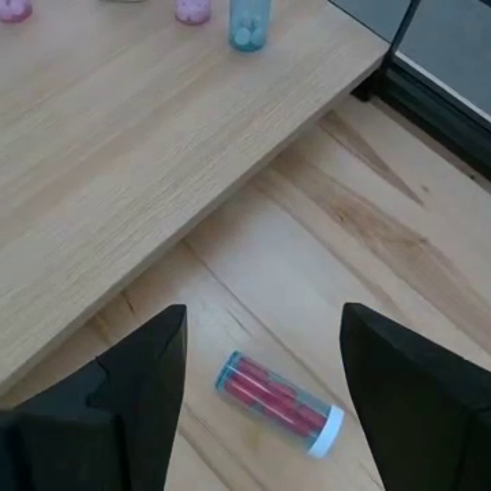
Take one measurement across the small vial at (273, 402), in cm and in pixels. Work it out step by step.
Physical size ≈ 6.4 cm
Endpoints: (219, 373), (335, 437)
Size in pixels = sqrt((335 - 219)^2 + (437 - 373)^2) = 132 px
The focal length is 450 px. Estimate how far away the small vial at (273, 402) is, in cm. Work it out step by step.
Depth = focal length * physical size / size in pixels = 450 * 6.4 / 132 = 21.8 cm
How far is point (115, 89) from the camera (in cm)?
25.5
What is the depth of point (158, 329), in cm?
8.9
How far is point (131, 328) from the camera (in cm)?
24.8
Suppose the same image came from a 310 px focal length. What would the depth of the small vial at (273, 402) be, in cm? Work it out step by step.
Depth = focal length * physical size / size in pixels = 310 * 6.4 / 132 = 15.0 cm
